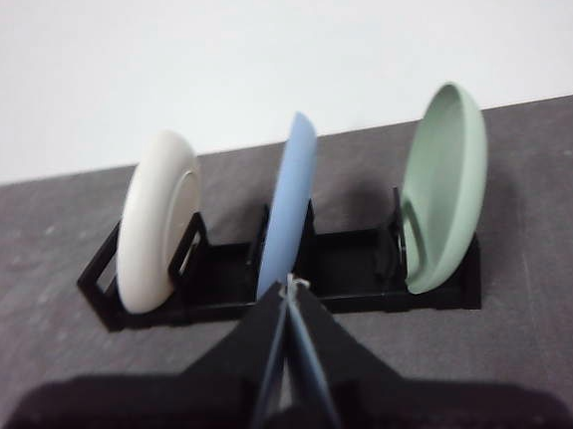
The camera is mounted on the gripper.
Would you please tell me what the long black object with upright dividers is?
A dish rack

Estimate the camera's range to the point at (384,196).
601mm.

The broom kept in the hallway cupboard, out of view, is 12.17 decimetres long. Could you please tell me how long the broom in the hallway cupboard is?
The broom is 12.17 decimetres long.

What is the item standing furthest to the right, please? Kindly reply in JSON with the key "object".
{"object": "green bowl"}

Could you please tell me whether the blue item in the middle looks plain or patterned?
Plain, solid colour

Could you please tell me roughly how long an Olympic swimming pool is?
An Olympic swimming pool is 50 metres long.

